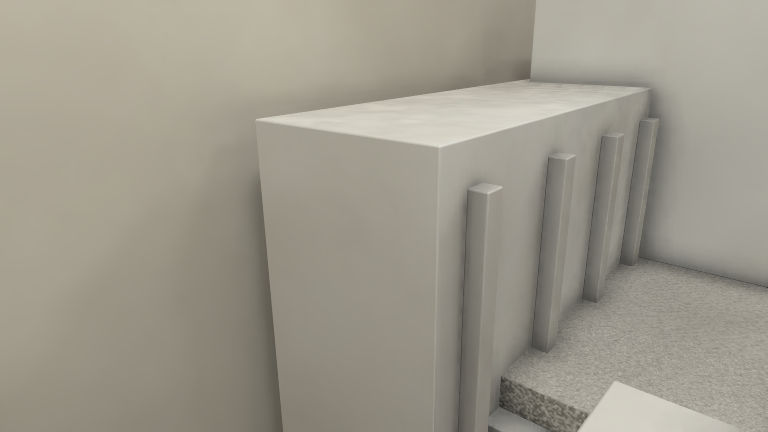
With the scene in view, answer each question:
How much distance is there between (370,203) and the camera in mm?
441

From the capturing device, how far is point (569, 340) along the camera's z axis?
61.1 cm

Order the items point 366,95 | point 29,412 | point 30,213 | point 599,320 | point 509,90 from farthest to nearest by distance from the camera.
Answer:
point 509,90
point 366,95
point 599,320
point 29,412
point 30,213

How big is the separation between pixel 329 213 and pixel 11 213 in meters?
0.253

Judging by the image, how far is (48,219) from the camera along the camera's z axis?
0.441 meters

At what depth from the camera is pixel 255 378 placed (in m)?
0.654

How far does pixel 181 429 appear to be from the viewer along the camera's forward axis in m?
0.585

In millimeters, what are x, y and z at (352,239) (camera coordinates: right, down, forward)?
(-28, 21, 467)

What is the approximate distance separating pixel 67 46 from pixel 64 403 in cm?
31.4

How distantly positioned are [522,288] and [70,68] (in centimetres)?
45.8

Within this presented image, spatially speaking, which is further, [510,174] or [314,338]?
[314,338]

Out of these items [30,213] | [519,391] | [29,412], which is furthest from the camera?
[519,391]

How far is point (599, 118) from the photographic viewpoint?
0.619m

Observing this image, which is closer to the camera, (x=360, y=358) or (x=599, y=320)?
(x=360, y=358)

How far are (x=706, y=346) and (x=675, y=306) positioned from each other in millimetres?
94

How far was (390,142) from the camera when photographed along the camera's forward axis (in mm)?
410

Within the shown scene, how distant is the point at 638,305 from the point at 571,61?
38.4 cm

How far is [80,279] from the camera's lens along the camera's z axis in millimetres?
471

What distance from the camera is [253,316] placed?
2.071 feet

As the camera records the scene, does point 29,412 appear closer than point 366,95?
Yes

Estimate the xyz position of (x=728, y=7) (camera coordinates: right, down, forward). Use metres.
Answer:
(0.442, -0.267, 0.679)

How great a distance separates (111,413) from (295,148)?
31.7 cm

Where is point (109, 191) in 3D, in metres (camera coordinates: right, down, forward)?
(-0.246, -0.022, 0.474)
